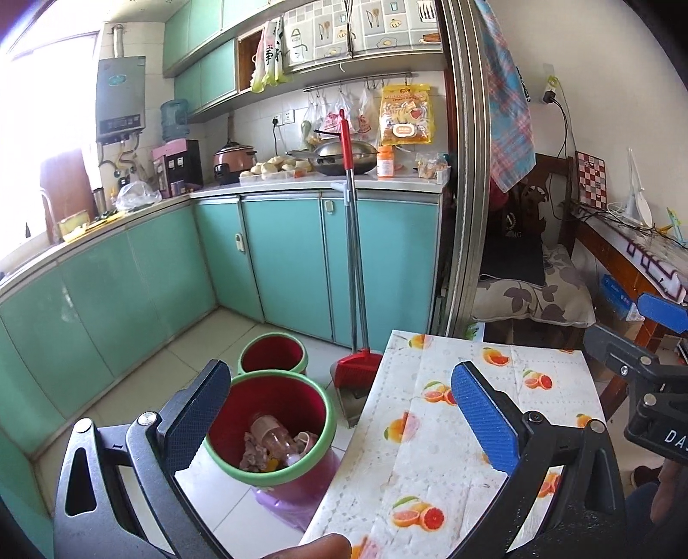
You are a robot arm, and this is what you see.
range to the point at (468, 319):
0.6 m
range to the point at (305, 267):
1.1 m
measured depth of the point at (281, 103):
1.3 m
nearest to cam (the point at (440, 361)|the point at (305, 333)):
the point at (440, 361)
dist the point at (217, 257) to the point at (468, 319):
1.3 m
camera range to the point at (250, 270):
1.3 m
viewer distance to the point at (217, 257):
1.4 m
